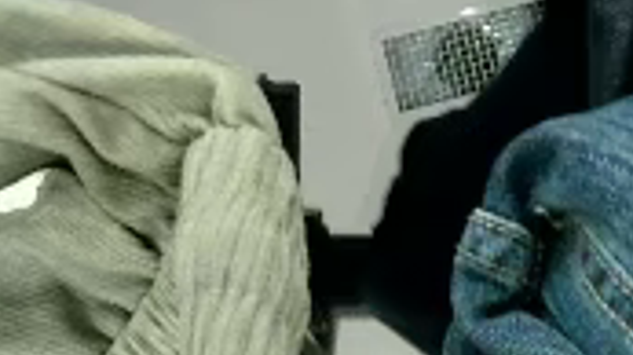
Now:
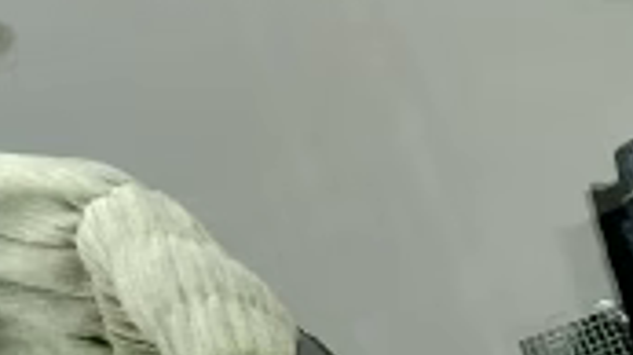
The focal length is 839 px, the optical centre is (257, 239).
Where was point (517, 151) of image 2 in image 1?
out of view
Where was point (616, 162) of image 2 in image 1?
out of view
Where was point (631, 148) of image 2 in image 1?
out of view
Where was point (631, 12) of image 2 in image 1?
out of view
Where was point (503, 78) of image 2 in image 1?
out of view
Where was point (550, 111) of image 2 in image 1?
out of view
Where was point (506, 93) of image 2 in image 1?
out of view
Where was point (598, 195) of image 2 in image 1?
out of view
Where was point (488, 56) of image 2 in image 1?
out of view
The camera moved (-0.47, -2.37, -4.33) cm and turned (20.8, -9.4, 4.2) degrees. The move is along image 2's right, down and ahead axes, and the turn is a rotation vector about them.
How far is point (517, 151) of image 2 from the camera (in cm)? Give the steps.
Match in image 1: out of view, so can't triangulate
Depth by eye ≈ 26.4 cm
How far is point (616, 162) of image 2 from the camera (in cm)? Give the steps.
Match in image 1: out of view, so can't triangulate
Depth by eye ≈ 26.2 cm
